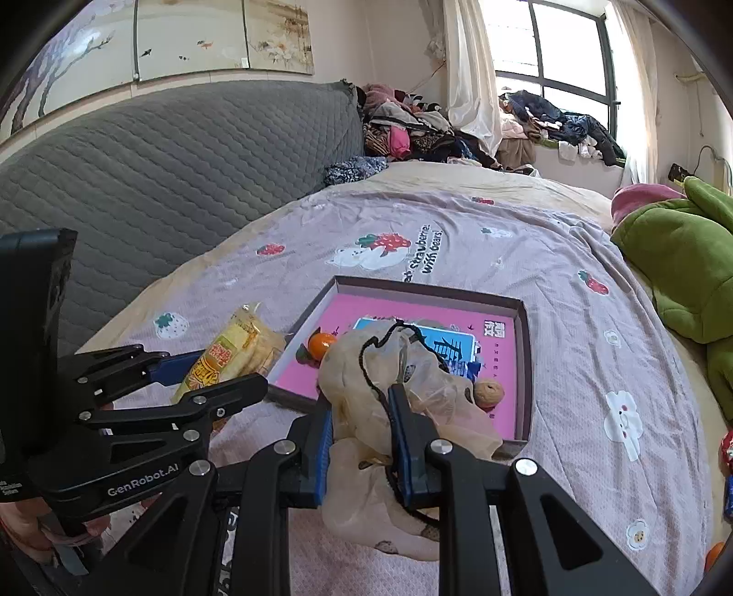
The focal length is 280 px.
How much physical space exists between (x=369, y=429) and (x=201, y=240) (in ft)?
2.768

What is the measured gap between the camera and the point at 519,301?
362 mm

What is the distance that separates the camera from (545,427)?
243mm

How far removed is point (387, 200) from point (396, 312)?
1.750 ft

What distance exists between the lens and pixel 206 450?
0.311ft

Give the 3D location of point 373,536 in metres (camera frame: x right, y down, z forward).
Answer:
(0.003, 0.073, 0.075)

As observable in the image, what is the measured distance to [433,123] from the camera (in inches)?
61.98

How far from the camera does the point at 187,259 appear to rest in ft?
2.262

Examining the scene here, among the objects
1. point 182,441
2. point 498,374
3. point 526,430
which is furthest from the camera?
point 498,374

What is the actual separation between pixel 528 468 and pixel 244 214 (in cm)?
100.6

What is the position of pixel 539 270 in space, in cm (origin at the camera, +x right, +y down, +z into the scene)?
(33.4, -9.6, 45.6)

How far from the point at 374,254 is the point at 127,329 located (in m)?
0.550

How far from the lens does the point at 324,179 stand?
48.01 inches

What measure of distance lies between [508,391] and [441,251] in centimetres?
33.9

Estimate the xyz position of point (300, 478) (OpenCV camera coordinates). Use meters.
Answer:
(-0.018, 0.045, 0.070)

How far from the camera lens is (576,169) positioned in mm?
1746

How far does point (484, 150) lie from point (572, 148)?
0.960m

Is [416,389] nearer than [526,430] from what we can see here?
Yes

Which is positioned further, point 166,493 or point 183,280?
point 183,280

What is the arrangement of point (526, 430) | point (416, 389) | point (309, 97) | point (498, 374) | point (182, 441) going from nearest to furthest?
point (182, 441) < point (416, 389) < point (526, 430) < point (498, 374) < point (309, 97)

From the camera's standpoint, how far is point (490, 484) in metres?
0.064

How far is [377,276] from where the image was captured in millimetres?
498

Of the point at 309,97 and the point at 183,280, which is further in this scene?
the point at 309,97
